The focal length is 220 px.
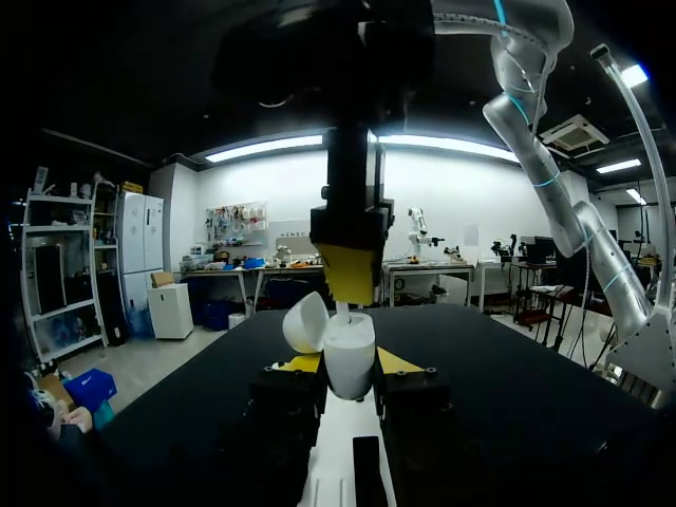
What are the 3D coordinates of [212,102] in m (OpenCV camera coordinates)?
(-2.118, -2.454, 2.161)

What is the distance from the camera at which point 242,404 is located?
22.7 cm

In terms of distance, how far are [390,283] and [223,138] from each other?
10.453 feet

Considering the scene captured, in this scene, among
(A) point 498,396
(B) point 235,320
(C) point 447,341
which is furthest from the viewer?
(B) point 235,320

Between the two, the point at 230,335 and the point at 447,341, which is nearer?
the point at 447,341

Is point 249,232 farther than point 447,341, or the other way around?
point 249,232

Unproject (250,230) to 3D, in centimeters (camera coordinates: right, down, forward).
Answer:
(-155.6, -53.3, 310.1)

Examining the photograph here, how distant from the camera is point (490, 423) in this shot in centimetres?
17.1

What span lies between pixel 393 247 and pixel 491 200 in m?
1.91

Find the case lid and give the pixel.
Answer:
[306, 322]

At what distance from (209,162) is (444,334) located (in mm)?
4187

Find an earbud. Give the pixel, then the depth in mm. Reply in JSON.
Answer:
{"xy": [342, 311], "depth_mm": 111}

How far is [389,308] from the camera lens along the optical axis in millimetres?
692

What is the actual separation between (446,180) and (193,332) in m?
4.18

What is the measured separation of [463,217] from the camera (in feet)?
10.10

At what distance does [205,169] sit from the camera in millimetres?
3082

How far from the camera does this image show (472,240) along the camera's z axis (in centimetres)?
269.4

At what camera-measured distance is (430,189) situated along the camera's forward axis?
3073 millimetres

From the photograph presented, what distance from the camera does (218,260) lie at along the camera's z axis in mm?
2991
